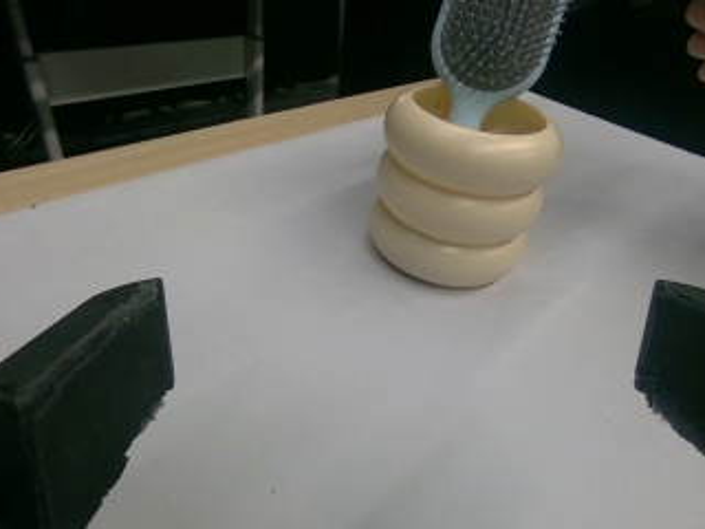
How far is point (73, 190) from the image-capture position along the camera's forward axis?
37.1 cm

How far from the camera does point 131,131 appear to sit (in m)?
1.86

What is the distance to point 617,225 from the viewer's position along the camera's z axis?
39.2cm

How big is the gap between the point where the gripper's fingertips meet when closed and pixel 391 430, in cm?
12.4

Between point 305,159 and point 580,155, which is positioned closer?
point 305,159

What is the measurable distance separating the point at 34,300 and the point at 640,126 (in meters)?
0.70

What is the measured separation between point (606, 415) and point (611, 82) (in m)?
0.56

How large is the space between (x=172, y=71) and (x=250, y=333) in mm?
1665

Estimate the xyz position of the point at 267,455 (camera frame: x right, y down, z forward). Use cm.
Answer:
(-3.5, 8.0, 20.1)

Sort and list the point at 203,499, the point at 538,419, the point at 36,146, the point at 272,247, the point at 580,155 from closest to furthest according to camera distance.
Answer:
the point at 203,499 < the point at 538,419 < the point at 272,247 < the point at 580,155 < the point at 36,146

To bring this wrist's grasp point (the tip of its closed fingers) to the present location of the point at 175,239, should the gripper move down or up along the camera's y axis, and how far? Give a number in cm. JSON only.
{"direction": "up", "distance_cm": 2.4}

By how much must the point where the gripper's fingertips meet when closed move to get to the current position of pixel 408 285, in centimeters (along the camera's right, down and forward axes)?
(2.3, 0.6, 18.4)

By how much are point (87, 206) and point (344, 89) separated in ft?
5.19

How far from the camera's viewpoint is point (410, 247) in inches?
11.16

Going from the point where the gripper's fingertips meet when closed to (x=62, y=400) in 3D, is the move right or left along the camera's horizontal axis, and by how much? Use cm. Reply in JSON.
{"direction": "left", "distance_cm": 4.7}

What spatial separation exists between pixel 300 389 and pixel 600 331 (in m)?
0.19

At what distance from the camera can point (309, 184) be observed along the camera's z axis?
0.38m

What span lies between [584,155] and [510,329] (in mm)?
308

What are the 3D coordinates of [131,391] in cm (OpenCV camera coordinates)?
(-3.3, 1.9, 7.3)

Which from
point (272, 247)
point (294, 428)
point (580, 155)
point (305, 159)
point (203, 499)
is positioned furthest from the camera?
point (580, 155)

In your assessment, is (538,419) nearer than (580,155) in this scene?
Yes

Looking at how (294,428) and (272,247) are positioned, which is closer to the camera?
(294,428)

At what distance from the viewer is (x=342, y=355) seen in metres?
0.25

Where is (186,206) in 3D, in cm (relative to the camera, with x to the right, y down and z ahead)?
(-11.5, -4.1, 33.4)

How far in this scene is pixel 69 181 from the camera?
1.245 feet

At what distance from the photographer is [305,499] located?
18.8cm

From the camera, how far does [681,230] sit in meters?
0.40
